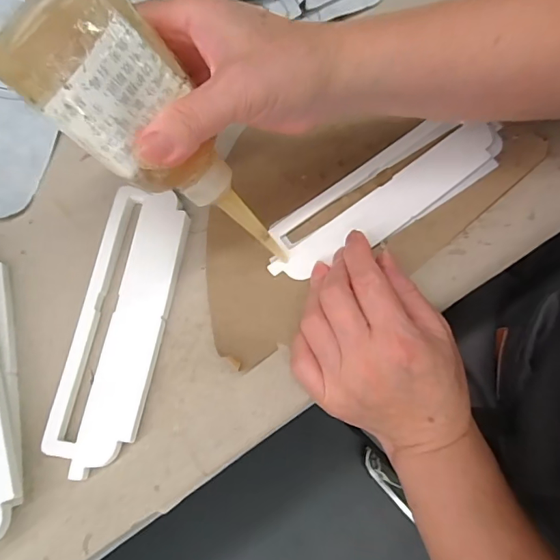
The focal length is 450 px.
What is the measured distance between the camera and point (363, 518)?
929 millimetres

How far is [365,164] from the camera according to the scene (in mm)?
325

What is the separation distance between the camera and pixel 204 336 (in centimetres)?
28.9

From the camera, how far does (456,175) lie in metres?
0.320

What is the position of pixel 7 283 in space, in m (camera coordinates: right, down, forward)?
(-0.180, 0.002, 0.299)

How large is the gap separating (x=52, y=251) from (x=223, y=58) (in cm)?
18.2

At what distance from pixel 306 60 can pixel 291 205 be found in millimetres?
115

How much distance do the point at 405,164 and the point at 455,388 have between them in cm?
16.0

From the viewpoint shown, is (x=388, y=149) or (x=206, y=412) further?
(x=388, y=149)

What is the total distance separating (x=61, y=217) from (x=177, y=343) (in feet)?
0.411

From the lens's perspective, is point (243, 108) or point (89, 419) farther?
point (89, 419)

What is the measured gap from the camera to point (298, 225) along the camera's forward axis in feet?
1.027

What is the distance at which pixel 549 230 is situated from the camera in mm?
309

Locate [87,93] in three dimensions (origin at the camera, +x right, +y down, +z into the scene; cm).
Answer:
(-8.2, -7.9, 19.3)

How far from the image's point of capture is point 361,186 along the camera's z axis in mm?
322

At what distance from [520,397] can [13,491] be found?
0.363 m

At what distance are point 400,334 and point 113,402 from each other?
17.2cm

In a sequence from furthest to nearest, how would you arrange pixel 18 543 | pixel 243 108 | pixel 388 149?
1. pixel 388 149
2. pixel 18 543
3. pixel 243 108

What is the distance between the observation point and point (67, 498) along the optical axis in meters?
0.260

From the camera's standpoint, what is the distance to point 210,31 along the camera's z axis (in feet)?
0.714

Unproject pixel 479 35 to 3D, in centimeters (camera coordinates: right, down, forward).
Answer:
(10.4, -12.7, 23.7)

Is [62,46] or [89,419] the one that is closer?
[62,46]

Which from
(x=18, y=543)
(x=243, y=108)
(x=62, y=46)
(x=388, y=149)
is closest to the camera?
(x=62, y=46)
